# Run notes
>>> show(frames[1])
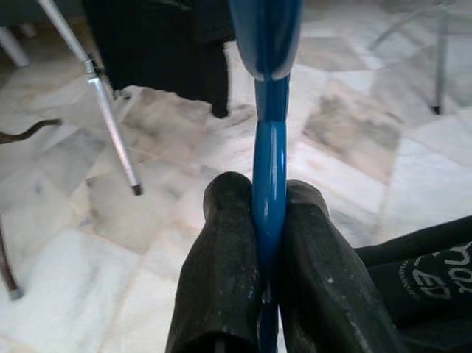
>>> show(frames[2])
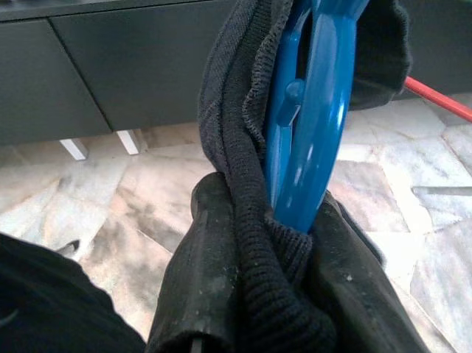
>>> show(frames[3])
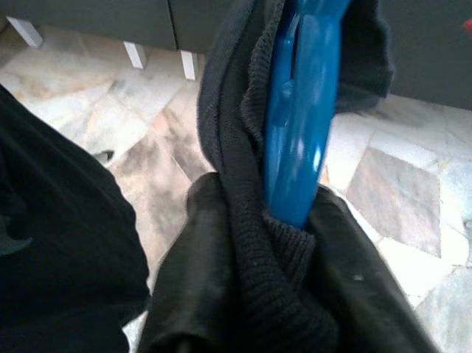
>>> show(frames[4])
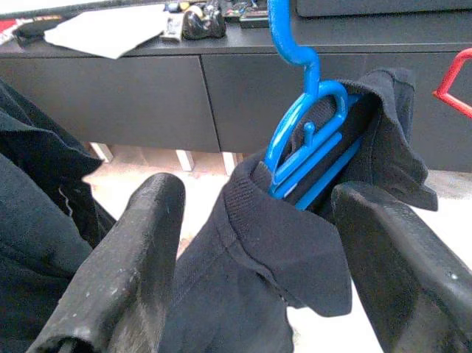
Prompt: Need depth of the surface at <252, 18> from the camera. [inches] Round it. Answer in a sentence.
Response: From the viewpoint of this photo, the surface at <252, 18> is 30 in away.

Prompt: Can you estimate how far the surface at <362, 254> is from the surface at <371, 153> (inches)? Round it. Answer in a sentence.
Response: The Euclidean distance from the surface at <371, 153> to the surface at <362, 254> measures 5 in.

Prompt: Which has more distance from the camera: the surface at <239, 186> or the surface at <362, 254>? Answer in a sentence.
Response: Between the surface at <362, 254> and the surface at <239, 186>, the greater distance from the camera belongs to the surface at <239, 186>.

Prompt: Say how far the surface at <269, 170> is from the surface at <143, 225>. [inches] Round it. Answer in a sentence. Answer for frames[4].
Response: Between the surface at <269, 170> and the surface at <143, 225>, the distance is 3 in.

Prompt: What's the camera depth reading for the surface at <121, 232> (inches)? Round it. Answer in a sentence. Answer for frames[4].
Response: The estimated depth of the surface at <121, 232> from the camera is 3 in.

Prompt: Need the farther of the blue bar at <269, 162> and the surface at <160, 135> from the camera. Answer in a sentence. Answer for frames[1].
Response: Between the blue bar at <269, 162> and the surface at <160, 135>, the one lying at greater depth is the surface at <160, 135>.

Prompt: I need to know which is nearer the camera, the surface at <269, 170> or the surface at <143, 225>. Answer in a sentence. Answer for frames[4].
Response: In the comparison between the surface at <269, 170> and the surface at <143, 225>, the closer to the camera is the surface at <143, 225>.

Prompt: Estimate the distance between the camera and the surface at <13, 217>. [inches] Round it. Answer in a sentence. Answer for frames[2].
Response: Seen from the camera, the surface at <13, 217> lies at a depth of 38 in.

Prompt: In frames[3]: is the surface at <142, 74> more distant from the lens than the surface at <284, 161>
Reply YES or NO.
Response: YES

